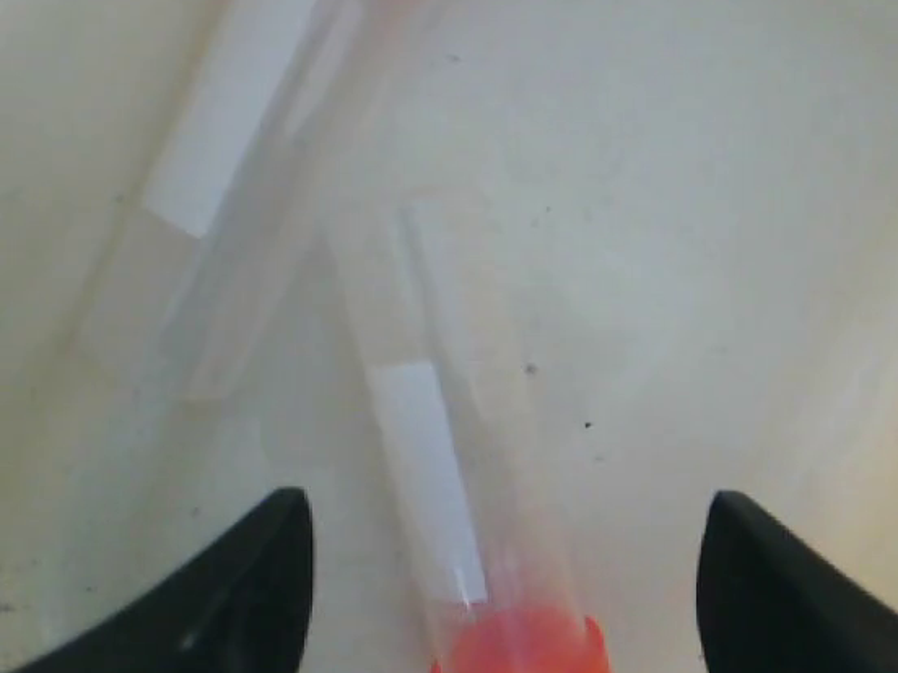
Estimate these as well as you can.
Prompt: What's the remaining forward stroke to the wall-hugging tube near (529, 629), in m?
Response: 0.026 metres

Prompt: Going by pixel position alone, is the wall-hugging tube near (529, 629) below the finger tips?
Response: yes

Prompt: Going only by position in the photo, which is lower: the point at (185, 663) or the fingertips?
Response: the point at (185, 663)

